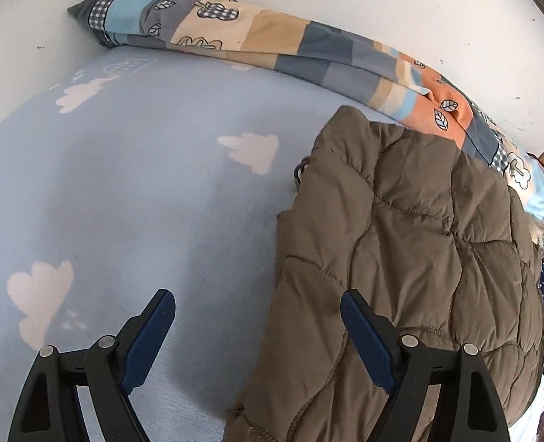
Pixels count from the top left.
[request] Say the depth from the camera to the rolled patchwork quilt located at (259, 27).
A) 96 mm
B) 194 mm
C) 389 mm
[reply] C
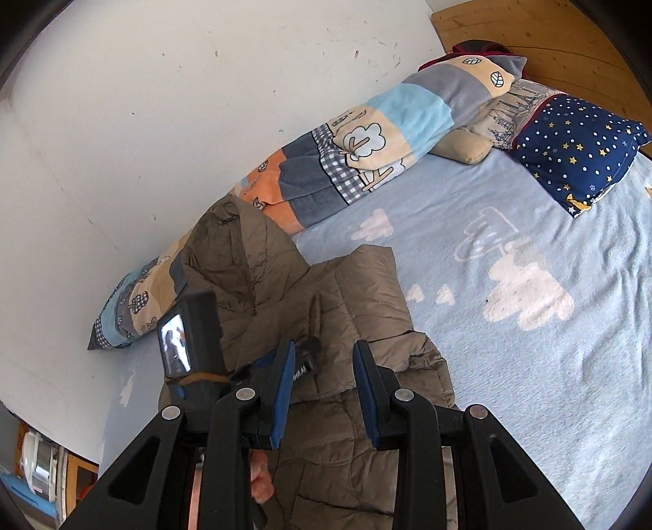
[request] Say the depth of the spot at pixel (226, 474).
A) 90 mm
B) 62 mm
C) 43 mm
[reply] C
